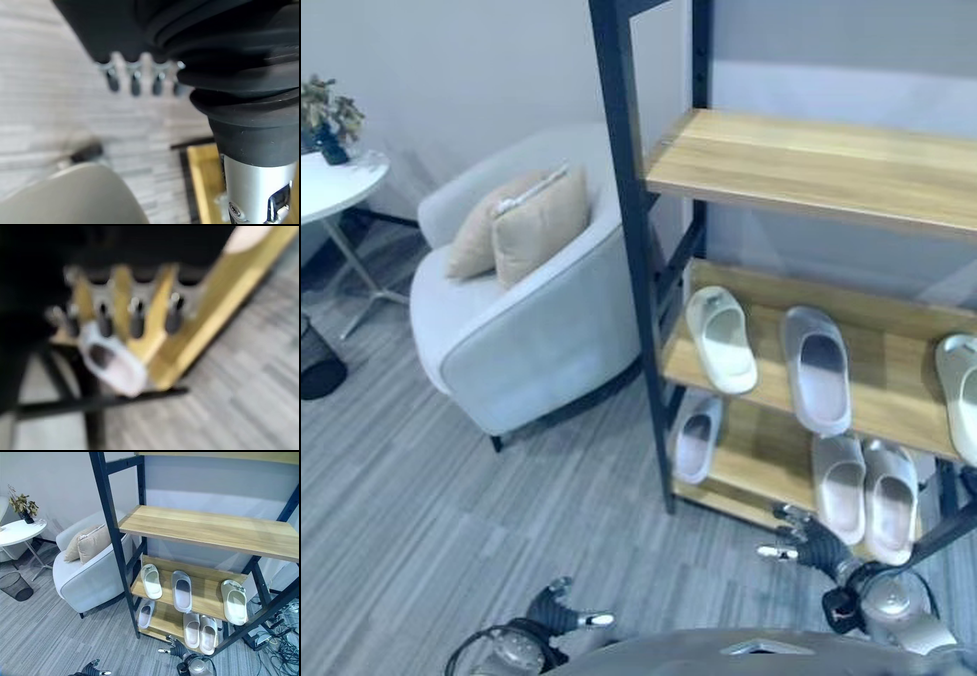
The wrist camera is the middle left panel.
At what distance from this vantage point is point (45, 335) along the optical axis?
7.8 centimetres

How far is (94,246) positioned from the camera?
0.247 ft

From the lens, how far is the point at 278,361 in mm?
646

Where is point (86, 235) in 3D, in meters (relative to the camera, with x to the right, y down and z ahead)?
(-0.018, -0.028, 0.068)

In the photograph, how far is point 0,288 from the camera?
0.198ft

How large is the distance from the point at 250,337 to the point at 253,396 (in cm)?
16.9

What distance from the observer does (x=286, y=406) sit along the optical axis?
2.001 feet

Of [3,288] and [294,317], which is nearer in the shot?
[3,288]

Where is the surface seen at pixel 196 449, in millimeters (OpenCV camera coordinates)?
(158, 370, 737)

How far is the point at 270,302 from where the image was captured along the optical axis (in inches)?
27.43

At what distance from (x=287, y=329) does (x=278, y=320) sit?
35 millimetres

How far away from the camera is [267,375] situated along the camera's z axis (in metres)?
0.654

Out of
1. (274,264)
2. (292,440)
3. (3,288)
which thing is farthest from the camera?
(274,264)

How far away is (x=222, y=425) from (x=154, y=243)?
708mm

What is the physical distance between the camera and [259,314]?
0.705 m

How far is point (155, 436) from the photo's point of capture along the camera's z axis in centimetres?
85.7

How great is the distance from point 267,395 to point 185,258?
64.7 centimetres

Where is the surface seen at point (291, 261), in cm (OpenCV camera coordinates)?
(37.8, -19.9, 69.6)

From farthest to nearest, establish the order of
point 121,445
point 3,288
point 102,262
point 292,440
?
point 121,445 > point 292,440 > point 102,262 > point 3,288

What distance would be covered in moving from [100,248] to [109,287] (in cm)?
5.5

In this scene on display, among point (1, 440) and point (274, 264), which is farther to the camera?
point (274, 264)

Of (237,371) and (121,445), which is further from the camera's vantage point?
(121,445)

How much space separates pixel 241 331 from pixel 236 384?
0.156 metres
